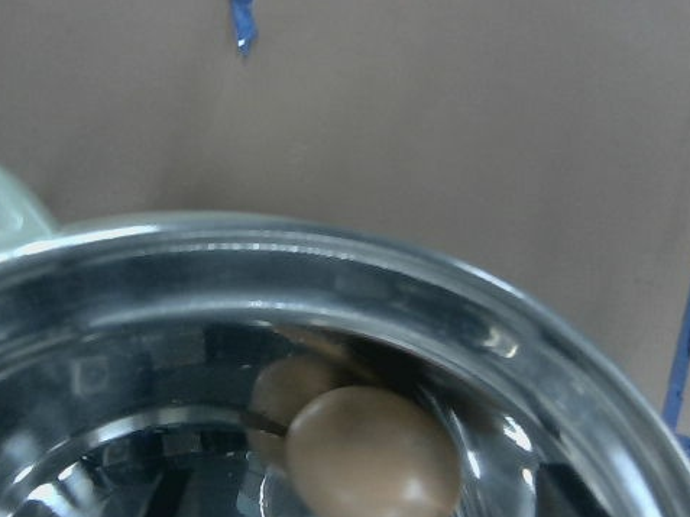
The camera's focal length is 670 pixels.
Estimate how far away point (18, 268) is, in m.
0.11
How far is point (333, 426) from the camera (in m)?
0.19
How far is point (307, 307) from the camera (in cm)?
13.4
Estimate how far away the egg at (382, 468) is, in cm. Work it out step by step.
Physical size ≈ 5.3 cm
Edges: (291, 423), (457, 506)
Size in the image = sqrt((457 - 291)^2 + (506 - 423)^2) = 186 px
Depth = focal length * physical size / size in the image = 670 * 5.3 / 186 = 19.1 cm
